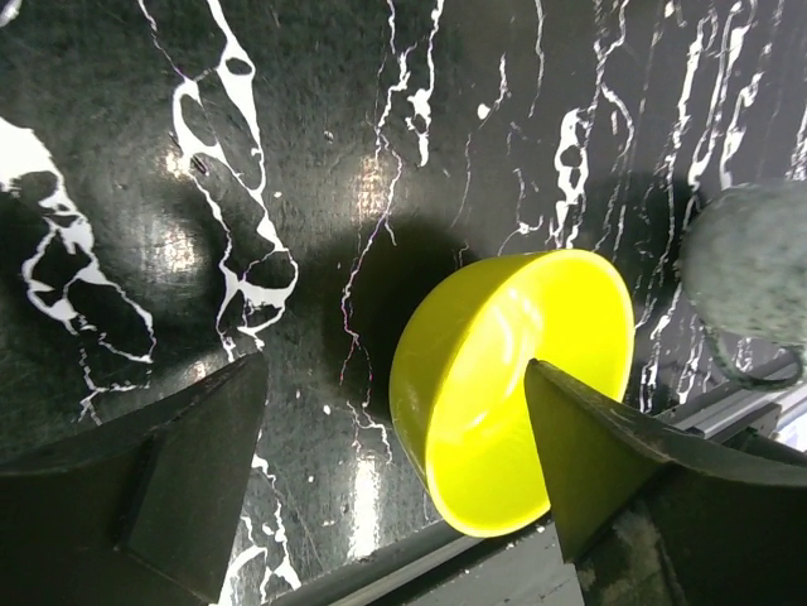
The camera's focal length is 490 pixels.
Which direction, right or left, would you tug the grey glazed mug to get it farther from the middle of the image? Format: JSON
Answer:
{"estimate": "right"}
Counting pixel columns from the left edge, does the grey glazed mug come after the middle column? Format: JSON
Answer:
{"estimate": "yes"}
